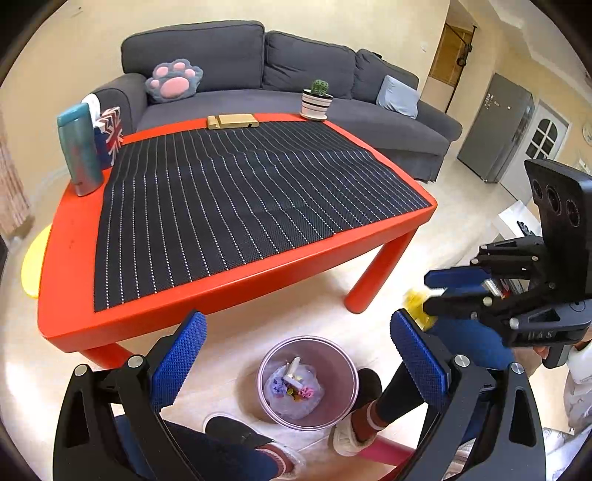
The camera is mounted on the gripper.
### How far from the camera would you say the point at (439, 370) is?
6.0 cm.

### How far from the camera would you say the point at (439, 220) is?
128.4 cm.

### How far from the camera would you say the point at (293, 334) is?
66.9 cm.

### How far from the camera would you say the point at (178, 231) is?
24.9 cm.

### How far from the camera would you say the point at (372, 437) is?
39.5 cm.

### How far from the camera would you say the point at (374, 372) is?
59.0 cm.

